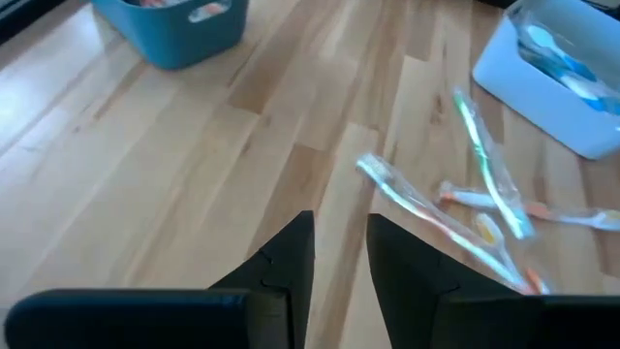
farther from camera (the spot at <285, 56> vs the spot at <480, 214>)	spot at <285, 56>
